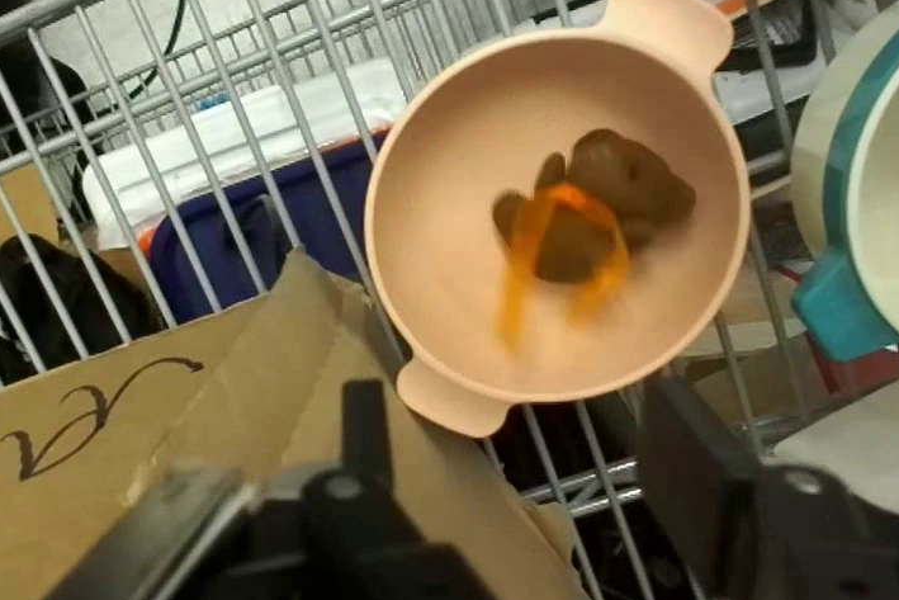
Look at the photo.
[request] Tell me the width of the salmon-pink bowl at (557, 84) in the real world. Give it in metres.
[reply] 0.119
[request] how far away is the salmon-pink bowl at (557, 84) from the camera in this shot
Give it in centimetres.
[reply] 30.8
